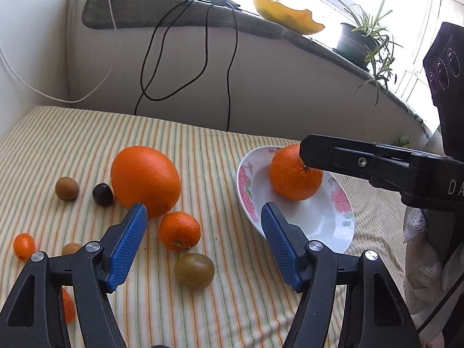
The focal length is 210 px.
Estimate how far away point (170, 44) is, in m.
0.361
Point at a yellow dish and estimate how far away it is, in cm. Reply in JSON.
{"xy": [288, 16], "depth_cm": 34.7}
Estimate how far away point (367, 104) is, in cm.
48.6
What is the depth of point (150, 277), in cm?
15.0
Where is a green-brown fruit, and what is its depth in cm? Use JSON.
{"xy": [194, 270], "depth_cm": 14.3}
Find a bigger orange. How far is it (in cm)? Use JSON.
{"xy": [145, 180], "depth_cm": 16.9}
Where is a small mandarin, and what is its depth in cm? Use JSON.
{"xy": [179, 230], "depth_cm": 16.0}
